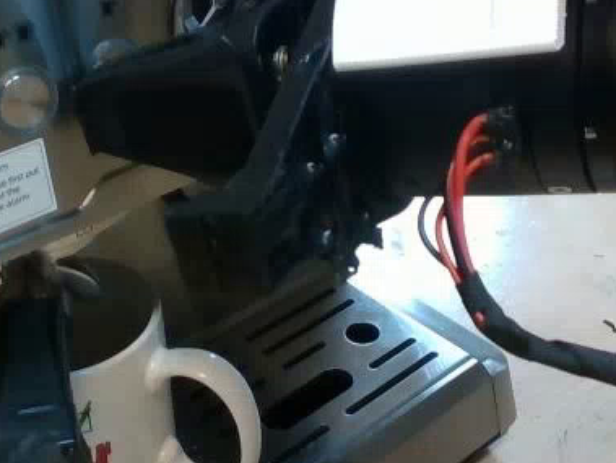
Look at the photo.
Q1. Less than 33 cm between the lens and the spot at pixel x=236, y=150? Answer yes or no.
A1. Yes.

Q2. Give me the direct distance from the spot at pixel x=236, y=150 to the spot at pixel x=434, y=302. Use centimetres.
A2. About 41.1 cm.

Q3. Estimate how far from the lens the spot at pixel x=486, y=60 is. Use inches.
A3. About 8.1 in.

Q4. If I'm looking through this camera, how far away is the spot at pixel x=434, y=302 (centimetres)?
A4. About 64.1 cm.

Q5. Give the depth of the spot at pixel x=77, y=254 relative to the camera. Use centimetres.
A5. About 41.0 cm.

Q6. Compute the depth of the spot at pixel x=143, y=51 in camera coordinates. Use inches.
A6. About 11.1 in.

